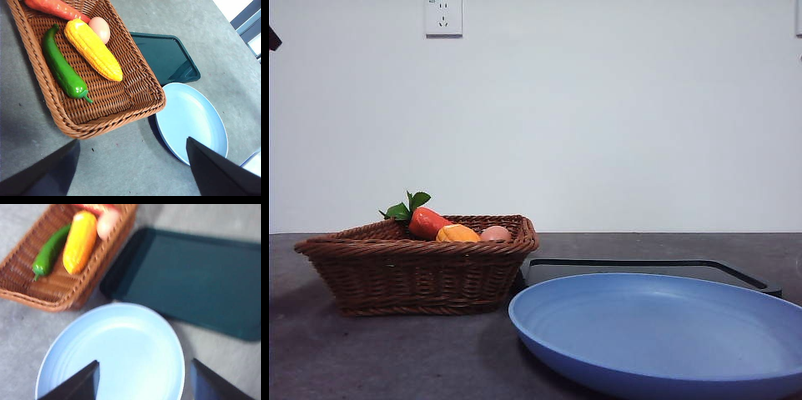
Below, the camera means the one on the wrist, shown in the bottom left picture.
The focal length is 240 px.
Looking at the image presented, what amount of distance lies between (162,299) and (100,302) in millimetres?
107

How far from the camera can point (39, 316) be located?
0.429 m

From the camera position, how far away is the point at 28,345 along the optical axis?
0.400 metres

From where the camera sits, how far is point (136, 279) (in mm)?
399

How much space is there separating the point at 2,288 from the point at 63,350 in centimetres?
18.0

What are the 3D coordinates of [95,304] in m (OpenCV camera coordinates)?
(-0.058, 0.004, 0.401)

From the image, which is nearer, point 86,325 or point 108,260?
point 86,325

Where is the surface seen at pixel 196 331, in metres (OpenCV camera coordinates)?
(0.090, 0.039, 0.315)

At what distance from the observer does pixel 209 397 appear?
0.089 meters

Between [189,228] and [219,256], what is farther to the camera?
[189,228]

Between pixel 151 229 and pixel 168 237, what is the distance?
43 millimetres

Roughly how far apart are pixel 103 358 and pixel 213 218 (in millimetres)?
305

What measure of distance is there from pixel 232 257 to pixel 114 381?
9.93 inches

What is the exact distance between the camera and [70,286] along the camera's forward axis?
1.404 feet

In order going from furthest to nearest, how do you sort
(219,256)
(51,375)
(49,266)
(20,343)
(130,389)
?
(49,266) → (20,343) → (219,256) → (51,375) → (130,389)

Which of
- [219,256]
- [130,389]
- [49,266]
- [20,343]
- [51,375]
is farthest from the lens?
[49,266]

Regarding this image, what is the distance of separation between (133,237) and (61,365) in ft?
0.862

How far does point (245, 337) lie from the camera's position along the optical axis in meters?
0.284

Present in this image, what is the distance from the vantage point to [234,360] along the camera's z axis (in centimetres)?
27.7

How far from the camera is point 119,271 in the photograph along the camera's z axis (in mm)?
421

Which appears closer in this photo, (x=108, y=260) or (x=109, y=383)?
(x=109, y=383)

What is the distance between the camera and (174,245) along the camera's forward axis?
41.1 cm

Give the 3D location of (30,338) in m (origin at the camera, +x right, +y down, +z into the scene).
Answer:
(-0.166, 0.061, 0.407)
